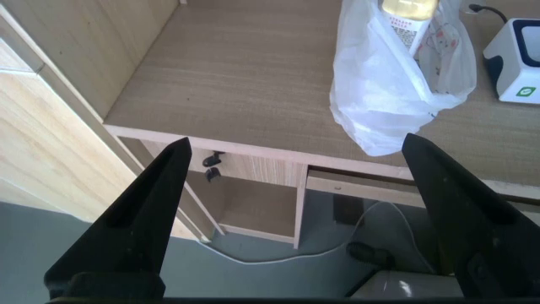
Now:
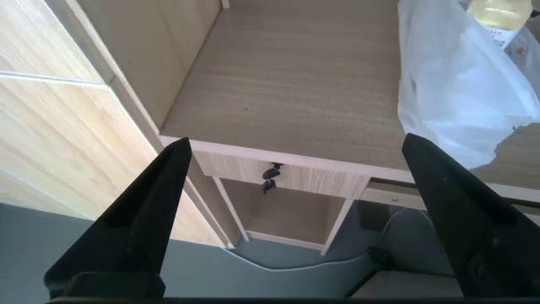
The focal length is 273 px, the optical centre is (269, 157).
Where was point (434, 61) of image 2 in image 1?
[349, 50]
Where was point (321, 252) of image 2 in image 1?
[294, 246]
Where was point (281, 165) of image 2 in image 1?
[222, 154]
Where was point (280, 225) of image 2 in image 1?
[252, 219]
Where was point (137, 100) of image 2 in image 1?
[73, 89]
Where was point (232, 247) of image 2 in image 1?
[207, 240]
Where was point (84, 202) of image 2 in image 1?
[54, 194]
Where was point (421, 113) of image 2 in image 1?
[337, 100]
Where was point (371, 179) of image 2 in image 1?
[309, 167]
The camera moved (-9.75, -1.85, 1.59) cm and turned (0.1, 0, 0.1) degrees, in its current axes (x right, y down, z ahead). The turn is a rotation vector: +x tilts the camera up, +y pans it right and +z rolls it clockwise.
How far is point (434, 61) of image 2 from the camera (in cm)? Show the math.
Same point in image 1: (349, 50)
Lens distortion: small
Corrected for the turn = (349, 50) rotated by (-0.1, 0, -0.1) degrees = (349, 50)
Shift in x = 349 − 434 = -85 px
Pixels from centre = 349 − 269 = 80 px
Depth = (focal length × move right − pixels from centre × move ahead) ÷ shift = (273 × (-9.75) − 80 × 1.59) ÷ (-85) = (-2661.75 − 127.2) ÷ (-85) = -2788.95 ÷ (-85) = 32.8 cm
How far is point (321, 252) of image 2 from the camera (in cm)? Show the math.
Same point in image 1: (294, 246)
Lens distortion: small
Corrected for the turn = (294, 246) rotated by (-0.1, 0, -0.1) degrees = (294, 246)
Shift in x = 294 − 321 = -27 px
Pixels from centre = 294 − 269 = 25 px
Depth = (focal length × move right − pixels from centre × move ahead) ÷ shift = (273 × (-9.75) − 25 × 1.59) ÷ (-27) = (-2661.75 − 39.75) ÷ (-27) = -2701.5 ÷ (-27) = 100.1 cm
